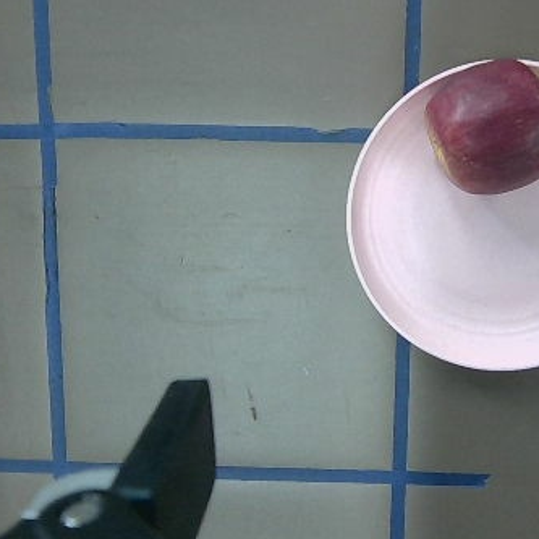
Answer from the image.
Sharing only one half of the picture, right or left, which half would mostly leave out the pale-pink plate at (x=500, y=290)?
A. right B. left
B
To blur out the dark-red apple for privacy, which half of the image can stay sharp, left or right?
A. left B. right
A
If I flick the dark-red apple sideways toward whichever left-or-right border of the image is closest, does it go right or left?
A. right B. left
A
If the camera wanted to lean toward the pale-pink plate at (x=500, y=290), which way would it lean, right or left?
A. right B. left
A
